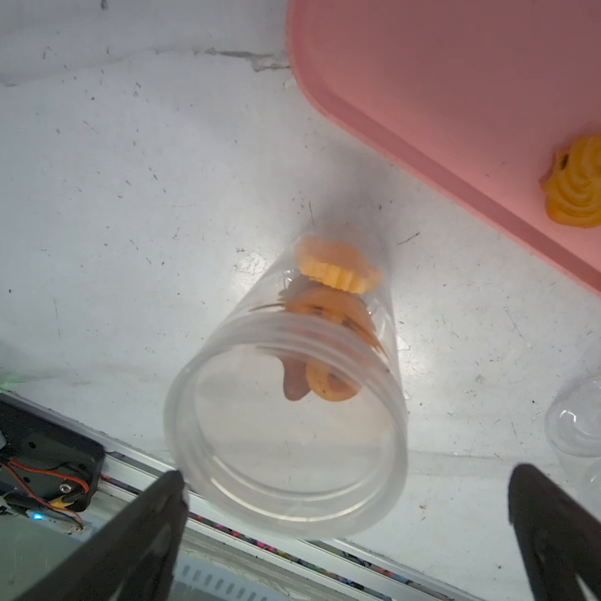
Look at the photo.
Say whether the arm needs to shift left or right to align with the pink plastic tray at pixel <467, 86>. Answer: right
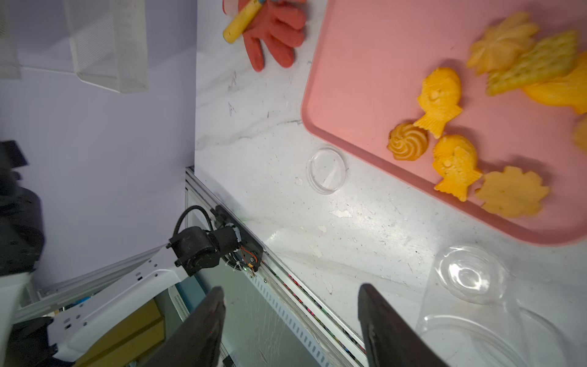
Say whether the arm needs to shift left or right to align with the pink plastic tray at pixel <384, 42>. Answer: right
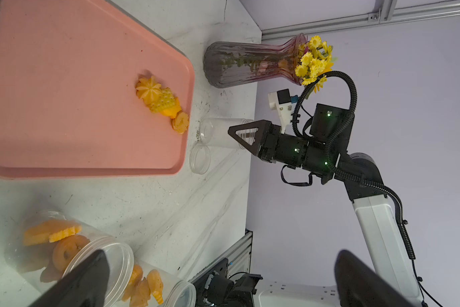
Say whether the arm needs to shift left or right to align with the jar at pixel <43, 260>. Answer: left
